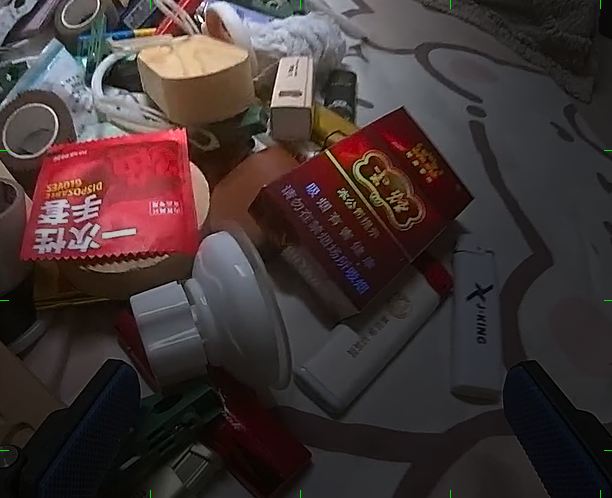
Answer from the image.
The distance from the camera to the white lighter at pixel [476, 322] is 16.1 centimeters.
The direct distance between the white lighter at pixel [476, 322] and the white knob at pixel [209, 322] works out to 10.5 centimeters.
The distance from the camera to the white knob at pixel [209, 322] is 11.5 centimeters.
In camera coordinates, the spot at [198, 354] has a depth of 11.4 centimeters.
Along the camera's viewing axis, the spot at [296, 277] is 17.2 centimeters out.
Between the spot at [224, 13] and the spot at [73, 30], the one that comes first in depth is the spot at [224, 13].
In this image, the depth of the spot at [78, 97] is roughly 19.0 centimeters.
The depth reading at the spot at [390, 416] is 14.1 centimeters.
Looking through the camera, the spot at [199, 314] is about 11.6 centimeters away.
